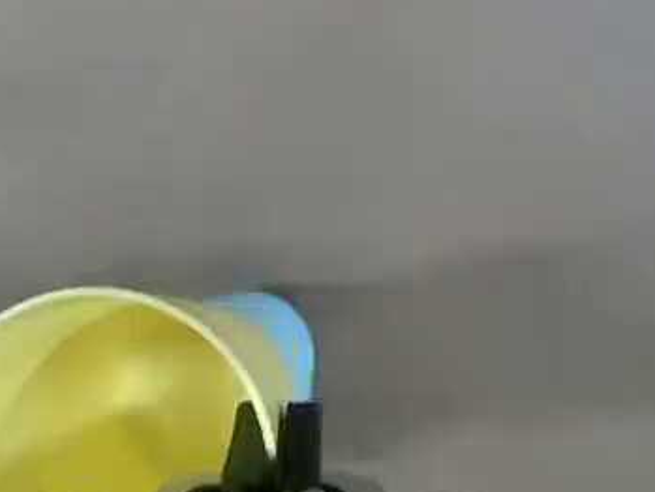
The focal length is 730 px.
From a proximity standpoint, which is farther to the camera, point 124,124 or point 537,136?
point 124,124

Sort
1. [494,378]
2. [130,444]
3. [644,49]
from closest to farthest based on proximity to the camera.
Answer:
[130,444] < [644,49] < [494,378]

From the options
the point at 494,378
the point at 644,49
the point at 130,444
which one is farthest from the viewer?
the point at 494,378

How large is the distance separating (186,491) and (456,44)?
23.4 centimetres

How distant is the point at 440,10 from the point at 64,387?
0.690 ft

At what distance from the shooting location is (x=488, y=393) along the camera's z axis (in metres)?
0.32

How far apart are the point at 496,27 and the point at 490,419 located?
0.553 ft

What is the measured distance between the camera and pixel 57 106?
13.12 inches

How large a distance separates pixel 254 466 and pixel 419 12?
8.99 inches

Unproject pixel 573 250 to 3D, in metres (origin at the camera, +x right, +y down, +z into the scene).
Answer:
(0.104, 0.002, 0.307)

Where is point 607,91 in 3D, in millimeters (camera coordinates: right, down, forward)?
(116, -64, 296)

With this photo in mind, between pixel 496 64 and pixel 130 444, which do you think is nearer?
pixel 130 444

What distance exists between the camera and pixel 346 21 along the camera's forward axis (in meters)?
0.31

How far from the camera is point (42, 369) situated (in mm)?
184

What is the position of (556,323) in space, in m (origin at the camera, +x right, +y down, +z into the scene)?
(0.097, 0.033, 0.313)

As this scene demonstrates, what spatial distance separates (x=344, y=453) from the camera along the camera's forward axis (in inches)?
13.22

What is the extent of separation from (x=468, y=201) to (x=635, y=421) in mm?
116

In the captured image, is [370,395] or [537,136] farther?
[370,395]

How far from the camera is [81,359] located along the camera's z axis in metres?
0.19

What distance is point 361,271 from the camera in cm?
32.2

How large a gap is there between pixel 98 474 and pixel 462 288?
17.6 centimetres

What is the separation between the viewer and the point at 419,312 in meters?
0.32

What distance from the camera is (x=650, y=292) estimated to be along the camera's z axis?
0.30 m
